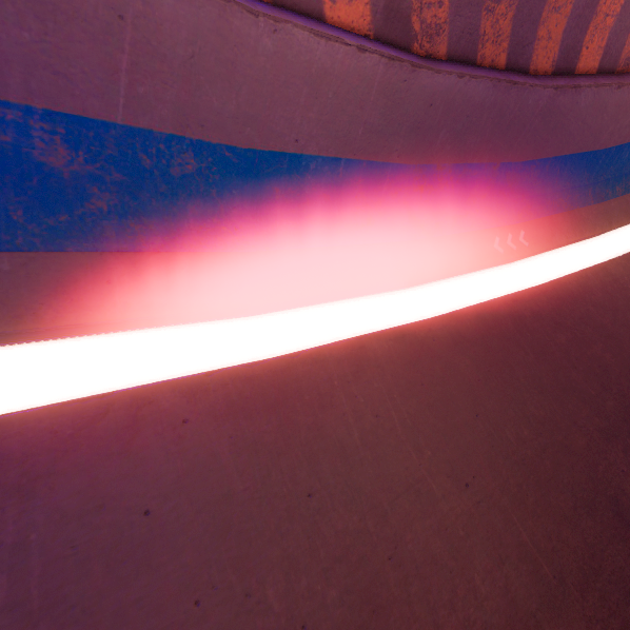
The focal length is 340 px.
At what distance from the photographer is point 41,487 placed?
3.16m

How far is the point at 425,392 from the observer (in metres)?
5.94

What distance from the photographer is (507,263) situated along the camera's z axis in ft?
30.4

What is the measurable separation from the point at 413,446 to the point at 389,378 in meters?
1.11

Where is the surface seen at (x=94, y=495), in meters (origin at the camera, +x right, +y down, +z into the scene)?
(-2.17, 1.77, 3.31)

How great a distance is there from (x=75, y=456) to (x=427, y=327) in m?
5.91

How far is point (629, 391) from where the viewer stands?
25.3ft

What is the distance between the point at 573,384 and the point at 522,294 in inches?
89.4

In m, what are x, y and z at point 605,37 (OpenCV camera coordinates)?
(6.97, -6.68, 8.09)

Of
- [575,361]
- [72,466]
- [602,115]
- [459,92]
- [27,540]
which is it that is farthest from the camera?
[602,115]

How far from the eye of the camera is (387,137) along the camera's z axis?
244 inches

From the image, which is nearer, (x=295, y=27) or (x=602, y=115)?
(x=295, y=27)

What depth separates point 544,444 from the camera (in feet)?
20.5

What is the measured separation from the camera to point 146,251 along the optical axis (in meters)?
4.40

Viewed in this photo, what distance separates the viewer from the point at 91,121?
12.5 ft

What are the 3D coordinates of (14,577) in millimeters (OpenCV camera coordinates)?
(-2488, 2169, 2787)

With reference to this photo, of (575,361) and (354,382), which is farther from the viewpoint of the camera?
(575,361)

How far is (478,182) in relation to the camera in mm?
8079

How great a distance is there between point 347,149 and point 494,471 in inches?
234

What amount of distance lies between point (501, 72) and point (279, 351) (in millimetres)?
7526

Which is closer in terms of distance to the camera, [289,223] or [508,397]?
[289,223]

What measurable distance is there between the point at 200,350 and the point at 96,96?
3367 mm

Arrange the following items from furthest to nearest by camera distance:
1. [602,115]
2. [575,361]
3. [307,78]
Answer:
[602,115], [575,361], [307,78]
